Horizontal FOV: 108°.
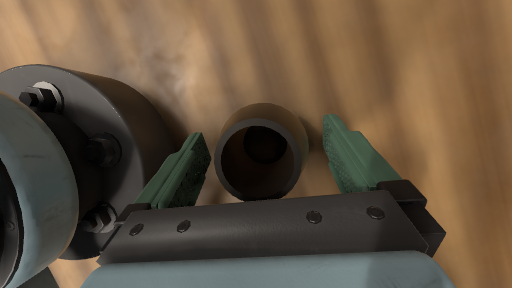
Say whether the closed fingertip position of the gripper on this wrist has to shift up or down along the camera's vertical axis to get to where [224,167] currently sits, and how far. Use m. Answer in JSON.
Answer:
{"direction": "down", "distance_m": 0.018}

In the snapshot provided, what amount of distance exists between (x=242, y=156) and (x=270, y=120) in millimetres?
67

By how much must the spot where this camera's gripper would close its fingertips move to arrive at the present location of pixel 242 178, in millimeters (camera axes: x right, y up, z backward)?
(-14, -27, 29)

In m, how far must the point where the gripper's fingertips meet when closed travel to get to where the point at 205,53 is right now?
0.090

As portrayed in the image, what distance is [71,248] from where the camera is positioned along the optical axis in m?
0.155

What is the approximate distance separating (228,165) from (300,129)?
0.168 ft

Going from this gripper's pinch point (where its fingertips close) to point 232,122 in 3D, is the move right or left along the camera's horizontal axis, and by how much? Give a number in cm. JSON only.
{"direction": "left", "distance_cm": 1.9}

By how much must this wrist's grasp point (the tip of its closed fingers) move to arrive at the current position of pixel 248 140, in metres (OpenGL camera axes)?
(-0.012, -0.001, -0.018)

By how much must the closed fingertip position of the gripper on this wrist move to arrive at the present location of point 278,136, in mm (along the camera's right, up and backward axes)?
(15, 2, -14)

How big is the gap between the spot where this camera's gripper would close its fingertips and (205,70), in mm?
79

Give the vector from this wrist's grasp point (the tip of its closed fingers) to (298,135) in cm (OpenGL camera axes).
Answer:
(1.9, 0.1, 4.6)

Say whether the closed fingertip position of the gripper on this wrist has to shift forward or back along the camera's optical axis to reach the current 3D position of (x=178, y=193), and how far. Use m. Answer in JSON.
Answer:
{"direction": "back", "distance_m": 0.046}

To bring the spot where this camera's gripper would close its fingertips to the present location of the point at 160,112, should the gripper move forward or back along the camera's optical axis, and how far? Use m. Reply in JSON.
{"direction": "forward", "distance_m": 0.023}

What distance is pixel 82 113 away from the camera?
134mm

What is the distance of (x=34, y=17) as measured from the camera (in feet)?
0.574

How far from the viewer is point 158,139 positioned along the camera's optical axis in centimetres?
15.8

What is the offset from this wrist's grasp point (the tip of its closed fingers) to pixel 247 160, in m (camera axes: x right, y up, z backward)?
(-0.013, -0.019, -0.009)

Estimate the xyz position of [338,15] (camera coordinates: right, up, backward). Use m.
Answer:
(0.065, 0.101, -0.147)

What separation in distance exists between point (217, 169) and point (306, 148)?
0.058 m

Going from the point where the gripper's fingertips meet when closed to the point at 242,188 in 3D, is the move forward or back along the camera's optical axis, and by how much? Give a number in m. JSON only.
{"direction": "back", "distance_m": 0.042}
